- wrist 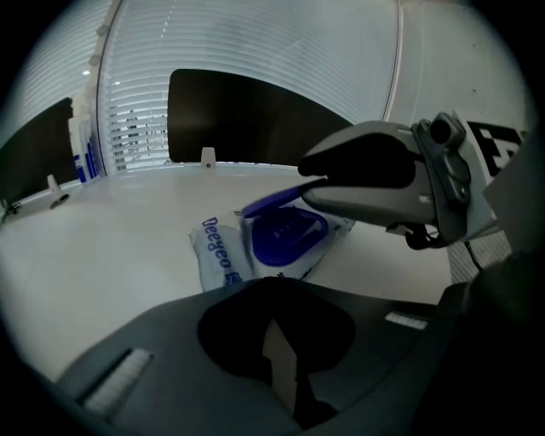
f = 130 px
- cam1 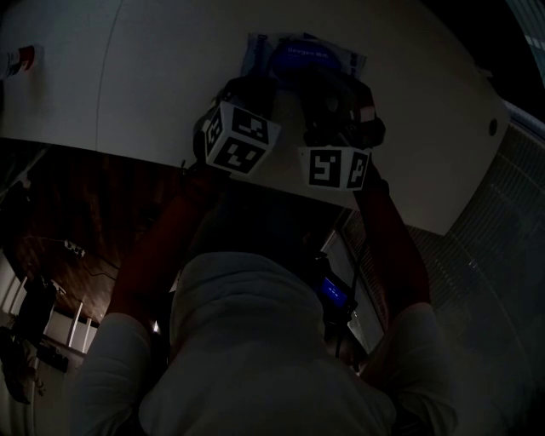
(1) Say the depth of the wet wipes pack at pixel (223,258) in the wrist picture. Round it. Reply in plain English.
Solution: The depth of the wet wipes pack at pixel (223,258) in the wrist picture is 10cm.
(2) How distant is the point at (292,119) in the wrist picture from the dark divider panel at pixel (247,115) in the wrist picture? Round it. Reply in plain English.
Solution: The segment joining the dark divider panel at pixel (247,115) in the wrist picture and the point at (292,119) in the wrist picture has a length of 14cm.
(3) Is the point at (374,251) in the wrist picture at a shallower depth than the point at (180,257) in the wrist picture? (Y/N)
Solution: N
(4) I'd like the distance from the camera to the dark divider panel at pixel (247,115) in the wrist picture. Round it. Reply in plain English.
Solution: The dark divider panel at pixel (247,115) in the wrist picture appears at a camera distance of 28cm.
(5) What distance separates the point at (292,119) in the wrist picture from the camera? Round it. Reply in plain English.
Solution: The point at (292,119) in the wrist picture is at a depth of 33cm.
